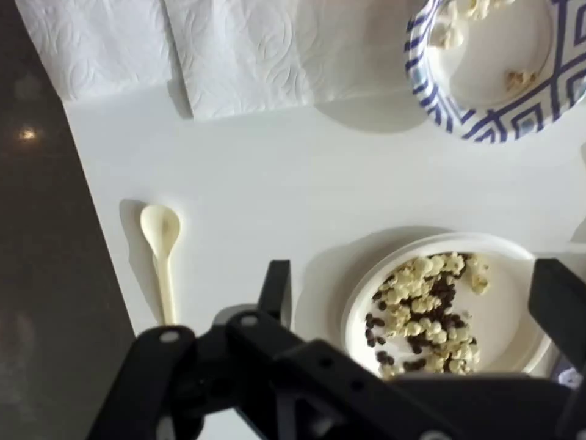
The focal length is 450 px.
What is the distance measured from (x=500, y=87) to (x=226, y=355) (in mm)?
338

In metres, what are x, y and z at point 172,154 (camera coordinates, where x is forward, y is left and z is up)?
(0.395, 0.103, 0.056)

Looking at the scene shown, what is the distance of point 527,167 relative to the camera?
38.8 centimetres

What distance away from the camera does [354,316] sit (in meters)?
0.440

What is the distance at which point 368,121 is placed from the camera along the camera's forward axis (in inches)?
14.86

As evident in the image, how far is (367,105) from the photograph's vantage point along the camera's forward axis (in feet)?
1.220

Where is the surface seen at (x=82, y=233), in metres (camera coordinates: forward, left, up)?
(1.243, 0.560, -0.035)

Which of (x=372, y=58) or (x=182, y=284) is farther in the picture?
(x=182, y=284)

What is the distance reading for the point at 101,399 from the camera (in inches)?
59.02

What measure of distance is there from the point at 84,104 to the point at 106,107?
1.7 cm

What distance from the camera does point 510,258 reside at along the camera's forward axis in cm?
41.0

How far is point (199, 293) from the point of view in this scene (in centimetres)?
45.6

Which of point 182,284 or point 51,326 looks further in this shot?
point 51,326

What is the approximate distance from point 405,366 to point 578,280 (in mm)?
379

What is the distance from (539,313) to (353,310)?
0.296 m

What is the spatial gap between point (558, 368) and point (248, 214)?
0.376m

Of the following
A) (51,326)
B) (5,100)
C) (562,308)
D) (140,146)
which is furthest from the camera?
(51,326)

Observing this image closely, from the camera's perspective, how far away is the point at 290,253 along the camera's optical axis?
0.434 metres

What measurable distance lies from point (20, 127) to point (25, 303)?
0.525 m

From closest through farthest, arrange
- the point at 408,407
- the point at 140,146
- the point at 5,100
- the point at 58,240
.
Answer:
the point at 408,407 < the point at 140,146 < the point at 5,100 < the point at 58,240

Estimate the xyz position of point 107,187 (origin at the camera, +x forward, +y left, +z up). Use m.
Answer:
(0.410, 0.163, 0.029)

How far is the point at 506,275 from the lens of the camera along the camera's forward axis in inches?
16.95

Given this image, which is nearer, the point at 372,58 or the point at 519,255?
the point at 372,58
